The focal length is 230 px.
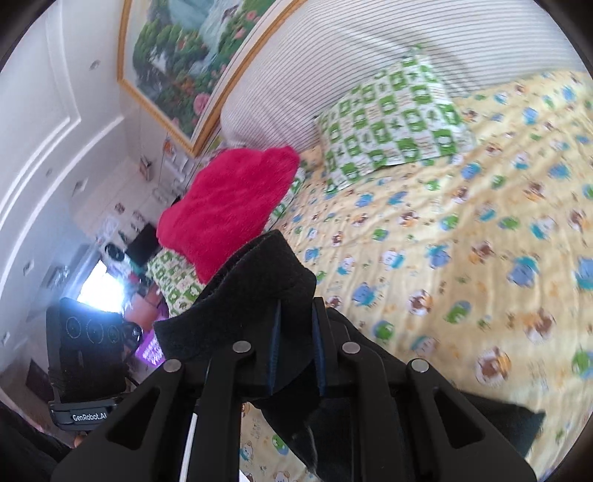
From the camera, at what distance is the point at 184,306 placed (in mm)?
544

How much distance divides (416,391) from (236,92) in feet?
2.797

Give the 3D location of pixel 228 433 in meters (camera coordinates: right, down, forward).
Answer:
(-0.017, 0.049, 0.042)

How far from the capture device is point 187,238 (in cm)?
53.2

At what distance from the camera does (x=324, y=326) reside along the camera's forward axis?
0.092 metres

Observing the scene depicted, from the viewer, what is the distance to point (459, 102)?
0.289 metres

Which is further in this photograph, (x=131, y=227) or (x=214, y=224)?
(x=131, y=227)

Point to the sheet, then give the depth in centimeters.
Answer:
(445,241), 23.8 centimeters

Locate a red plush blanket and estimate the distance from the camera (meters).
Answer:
[229,207], 0.563 meters

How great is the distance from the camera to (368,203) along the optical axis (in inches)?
15.20

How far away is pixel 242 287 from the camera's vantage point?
0.126 meters

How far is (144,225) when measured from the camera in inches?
103.37

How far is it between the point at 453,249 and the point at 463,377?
152mm

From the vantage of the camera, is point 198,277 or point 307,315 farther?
point 198,277

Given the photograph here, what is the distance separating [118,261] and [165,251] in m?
2.501

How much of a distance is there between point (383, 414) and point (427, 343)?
6.62 inches

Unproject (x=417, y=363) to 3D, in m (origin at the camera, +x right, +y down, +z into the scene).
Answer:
(0.044, 0.043, 0.065)

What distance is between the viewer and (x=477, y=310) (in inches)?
5.86

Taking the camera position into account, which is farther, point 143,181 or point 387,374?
point 143,181
